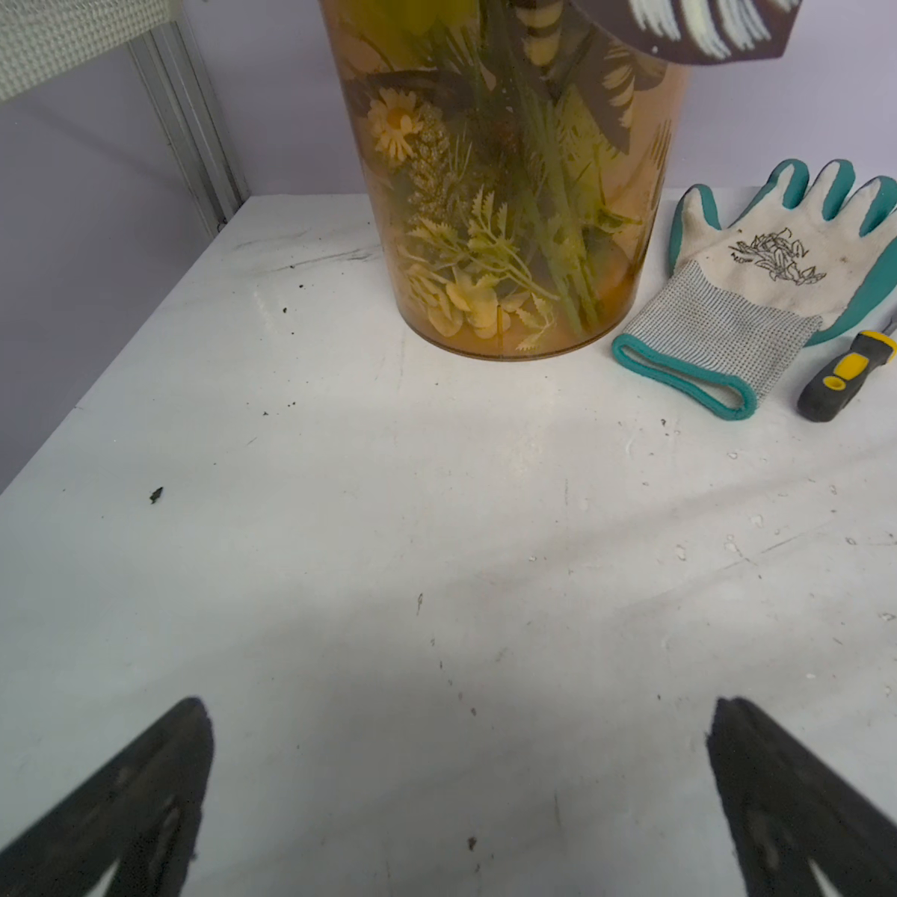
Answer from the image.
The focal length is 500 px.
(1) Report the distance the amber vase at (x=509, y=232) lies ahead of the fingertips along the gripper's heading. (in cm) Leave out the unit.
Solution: 16.8
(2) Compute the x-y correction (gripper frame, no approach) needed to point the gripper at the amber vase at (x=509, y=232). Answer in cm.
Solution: right: 1.7, then up: 6.6
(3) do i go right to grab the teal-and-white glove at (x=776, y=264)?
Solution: yes
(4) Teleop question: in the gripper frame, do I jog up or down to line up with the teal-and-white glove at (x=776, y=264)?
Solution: up
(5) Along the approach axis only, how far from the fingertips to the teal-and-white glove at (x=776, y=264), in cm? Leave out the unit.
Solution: 21.8
